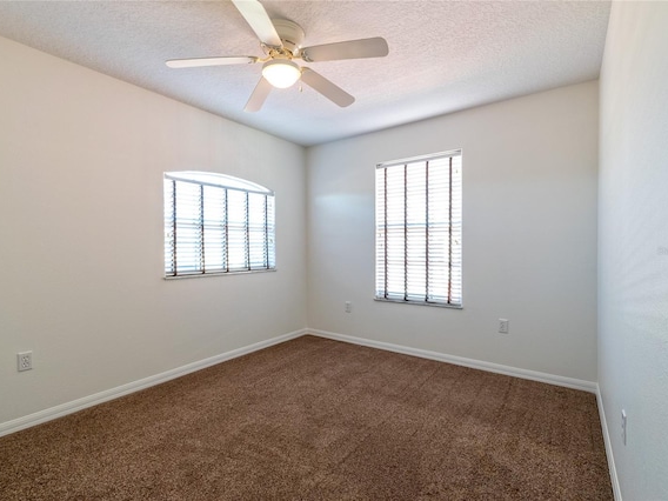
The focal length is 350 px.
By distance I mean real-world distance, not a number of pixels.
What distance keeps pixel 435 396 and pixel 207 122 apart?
11.0ft

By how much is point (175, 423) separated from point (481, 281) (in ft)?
9.60

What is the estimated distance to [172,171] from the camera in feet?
10.5

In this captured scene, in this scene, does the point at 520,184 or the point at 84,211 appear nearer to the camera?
the point at 84,211

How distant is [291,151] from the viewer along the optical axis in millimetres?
4539

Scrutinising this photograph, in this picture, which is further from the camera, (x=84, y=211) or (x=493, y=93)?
(x=493, y=93)

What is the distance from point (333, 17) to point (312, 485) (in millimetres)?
2596

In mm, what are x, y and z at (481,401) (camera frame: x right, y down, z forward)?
(1156, 1186, 2751)

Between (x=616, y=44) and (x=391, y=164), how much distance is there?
2.33 metres

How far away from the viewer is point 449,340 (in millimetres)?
3646

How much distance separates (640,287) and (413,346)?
2.76 metres

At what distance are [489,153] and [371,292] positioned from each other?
197cm

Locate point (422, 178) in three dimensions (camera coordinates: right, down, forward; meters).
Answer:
(0.98, -0.80, 3.86)

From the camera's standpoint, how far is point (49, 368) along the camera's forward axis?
7.97ft

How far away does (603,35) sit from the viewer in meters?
2.29

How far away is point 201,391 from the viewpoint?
2.92 meters

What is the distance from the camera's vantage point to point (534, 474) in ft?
6.24

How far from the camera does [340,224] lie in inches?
175

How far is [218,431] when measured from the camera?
2.29 metres

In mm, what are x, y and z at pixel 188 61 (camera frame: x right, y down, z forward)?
(-839, -1089, 1965)

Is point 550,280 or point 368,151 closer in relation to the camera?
point 550,280

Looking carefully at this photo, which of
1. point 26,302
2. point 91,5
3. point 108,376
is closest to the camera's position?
point 91,5

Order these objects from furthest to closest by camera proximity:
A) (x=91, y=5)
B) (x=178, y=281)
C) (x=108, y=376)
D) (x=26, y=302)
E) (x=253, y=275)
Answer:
(x=253, y=275) > (x=178, y=281) > (x=108, y=376) > (x=26, y=302) > (x=91, y=5)
